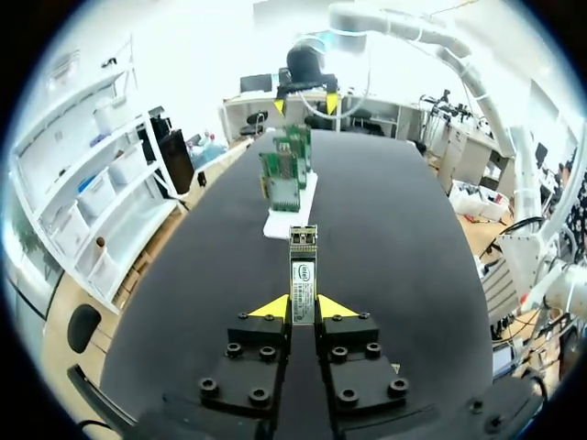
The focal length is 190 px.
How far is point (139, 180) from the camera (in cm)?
105.0
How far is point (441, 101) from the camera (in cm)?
145.2
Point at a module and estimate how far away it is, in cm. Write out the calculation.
Position in the image: (280, 183)
Edges: (260, 182), (298, 180)
Apparent size = √((298 − 260)² + (182 − 180)²) = 38 px
Actual size ≈ 6.5 cm
Depth = focal length × actual size / apparent size = 190 × 6.5 / 38 = 32.5 cm
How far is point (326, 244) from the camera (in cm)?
35.1
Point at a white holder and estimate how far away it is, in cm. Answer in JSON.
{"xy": [278, 224], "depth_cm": 38.2}
